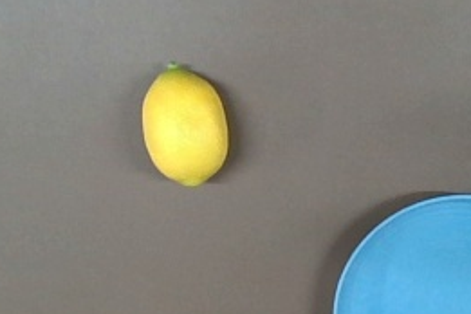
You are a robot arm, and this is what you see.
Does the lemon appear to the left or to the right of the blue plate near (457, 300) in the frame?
Left
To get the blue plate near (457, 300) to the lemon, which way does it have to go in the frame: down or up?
Up
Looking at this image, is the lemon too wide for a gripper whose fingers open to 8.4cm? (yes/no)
No
